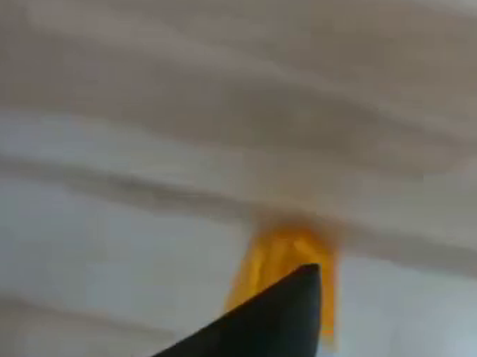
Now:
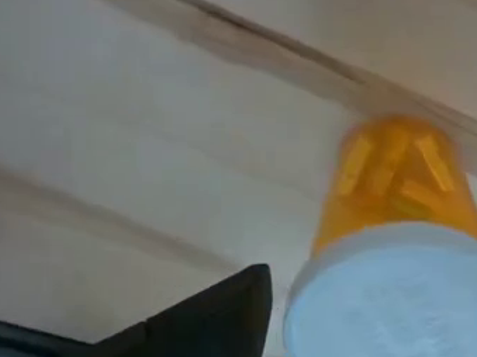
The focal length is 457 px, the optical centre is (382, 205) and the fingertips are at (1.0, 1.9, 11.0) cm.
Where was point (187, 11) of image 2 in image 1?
[114, 186]
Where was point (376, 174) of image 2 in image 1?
[270, 271]
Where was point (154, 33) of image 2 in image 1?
[96, 201]
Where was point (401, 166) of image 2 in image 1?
[284, 262]
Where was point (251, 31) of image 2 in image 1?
[166, 191]
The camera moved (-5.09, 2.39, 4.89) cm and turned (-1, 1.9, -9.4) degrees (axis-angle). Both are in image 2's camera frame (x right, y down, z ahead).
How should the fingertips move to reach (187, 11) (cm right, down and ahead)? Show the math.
Match in image 1: (114, 186)
Lens distortion: small
With the camera's turn undone = (114, 186) rotated by (1, -1.9, 9.4) degrees = (100, 132)
Parallax in y = 132 - 11 = 121 px
Pixels from centre = 132 - 205 = -73 px
Depth = (focal length × move down - pixels from centre × move ahead) / parallax = (457 × 2.39 - (-73) × 4.89) / 121 = (1092.23 - (-356.97)) / 121 = 1449.2 / 121 = 12.0 cm
Right of the camera = (x - centre x) × depth / focal length = (187 - 382) × 12.0 / 457 = -5.1 cm
Down from the camera = (y - centre y) × depth / focal length = (11 - 205) × 12.0 / 457 = -5.1 cm
Offset = (right, down, depth) - fingertips = (-5.1, -5.1, 12.0) - (1.0, 1.9, 11.0) = (-6.1, -7.0, 1.0) cm
Between the fingers? no
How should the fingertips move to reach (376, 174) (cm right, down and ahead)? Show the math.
Match in image 1: (270, 271)
Lens distortion: small
With the camera's turn undone = (270, 271) rotated by (1, -1.9, 9.4) degrees = (245, 243)
Parallax in x = 245 - 376 = -131 px
Pixels from centre = 245 - 382 = -137 px
Depth = (focal length × move right - pixels from centre × move ahead) / parallax = (457 × (-5.09) - (-137) × 4.89) / (-131) = (-2326.13 - (-669.93)) / (-131) = -1656.2 / (-131) = 12.6 cm
Right of the camera = (x - centre x) × depth / focal length = (376 - 382) × 12.6 / 457 = -0.2 cm
Down from the camera = (y - centre y) × depth / focal length = (174 - 205) × 12.6 / 457 = -0.9 cm
Offset = (right, down, depth) - fingertips = (-0.2, -0.9, 12.6) - (1.0, 1.9, 11.0) = (-1.2, -2.8, 1.6) cm
Between the fingers? no
